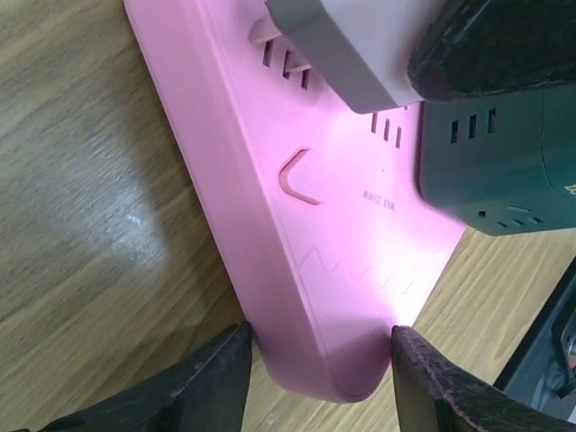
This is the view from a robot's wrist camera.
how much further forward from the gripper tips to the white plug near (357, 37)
The white plug near (357, 37) is 12 millimetres ahead.

